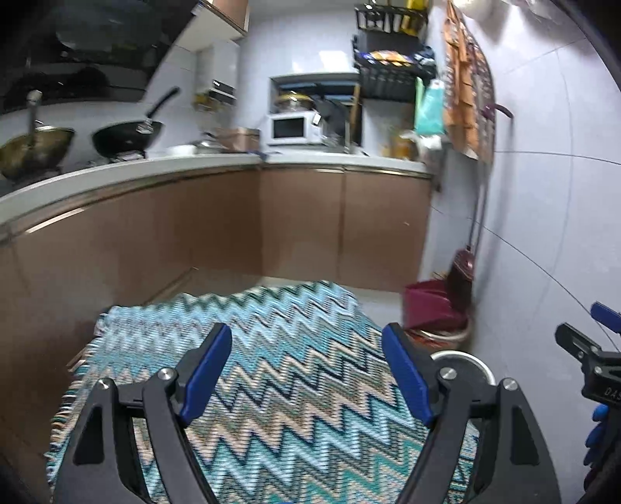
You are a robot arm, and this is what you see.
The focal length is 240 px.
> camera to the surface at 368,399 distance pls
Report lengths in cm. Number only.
29.3
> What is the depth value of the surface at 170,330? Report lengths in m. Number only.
0.410
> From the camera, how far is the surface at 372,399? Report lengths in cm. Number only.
29.1
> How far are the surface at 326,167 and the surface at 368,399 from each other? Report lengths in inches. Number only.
42.0
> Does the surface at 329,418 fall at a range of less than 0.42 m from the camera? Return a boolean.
True
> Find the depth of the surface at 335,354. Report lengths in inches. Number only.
15.0
